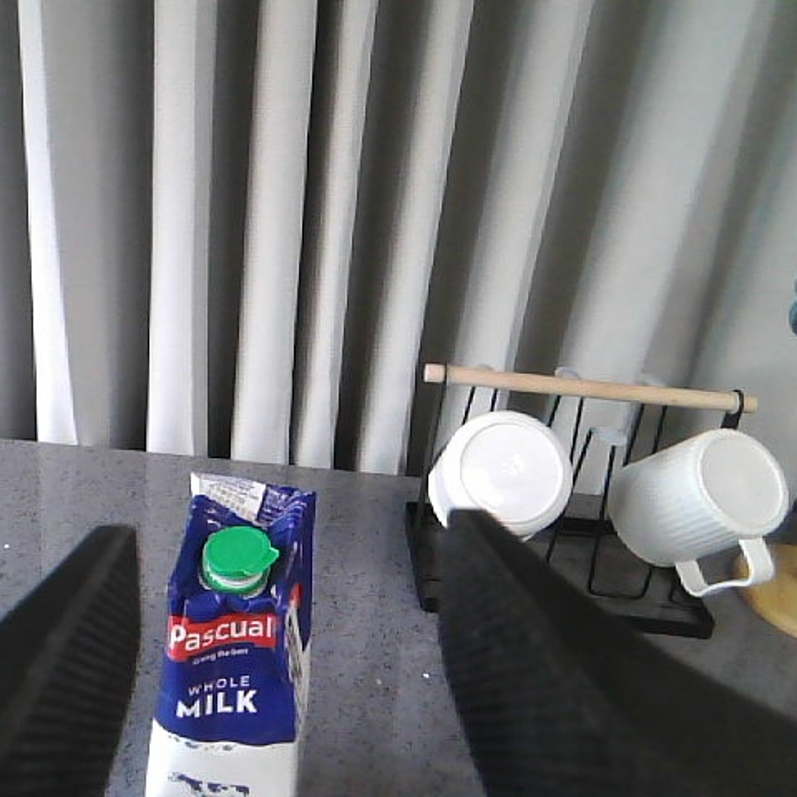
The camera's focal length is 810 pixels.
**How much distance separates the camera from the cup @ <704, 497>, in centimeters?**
Approximately 54.6 cm

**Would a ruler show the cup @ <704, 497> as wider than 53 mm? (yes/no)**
Yes

